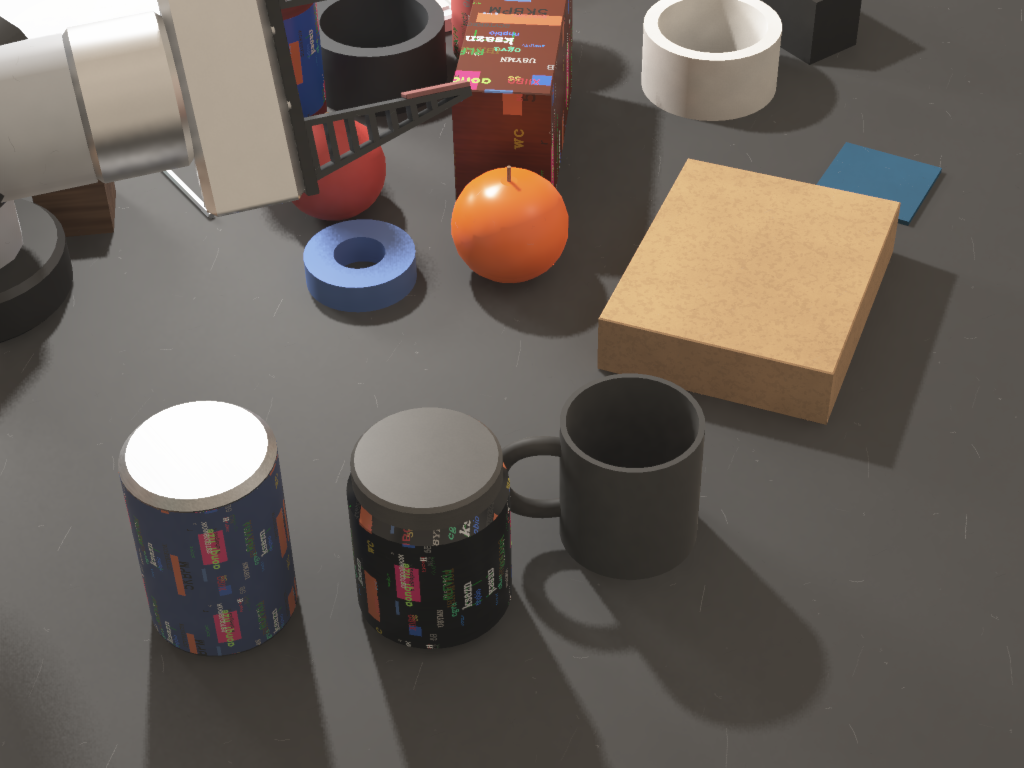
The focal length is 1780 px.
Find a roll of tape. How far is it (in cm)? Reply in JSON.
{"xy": [382, 65], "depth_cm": 121.2}
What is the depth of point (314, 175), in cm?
82.1
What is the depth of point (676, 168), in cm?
118.7
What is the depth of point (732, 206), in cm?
108.9
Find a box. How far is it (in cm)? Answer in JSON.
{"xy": [750, 289], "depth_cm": 102.8}
